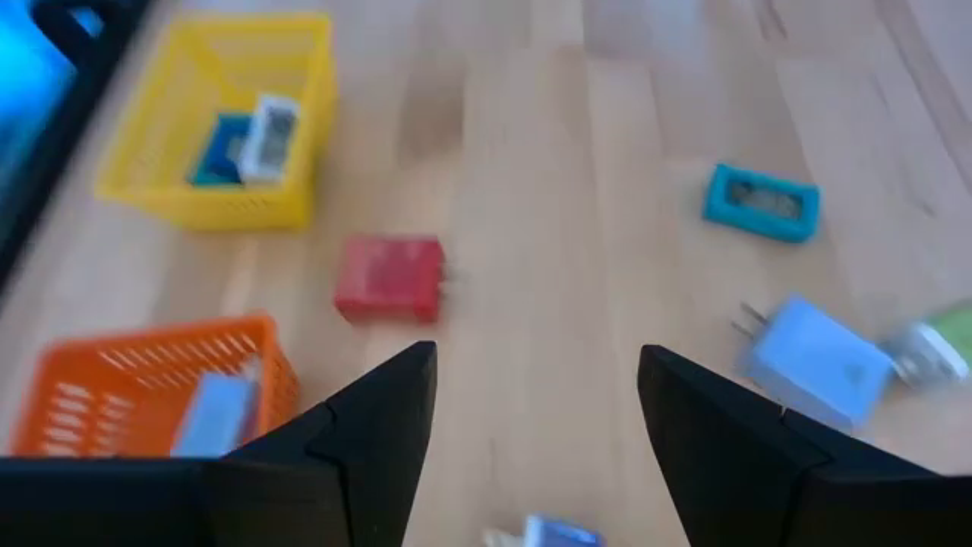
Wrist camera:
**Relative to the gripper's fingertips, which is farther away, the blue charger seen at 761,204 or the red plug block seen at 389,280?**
The blue charger.

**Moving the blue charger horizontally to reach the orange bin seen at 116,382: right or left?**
Left.

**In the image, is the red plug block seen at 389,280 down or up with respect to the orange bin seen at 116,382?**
Up.

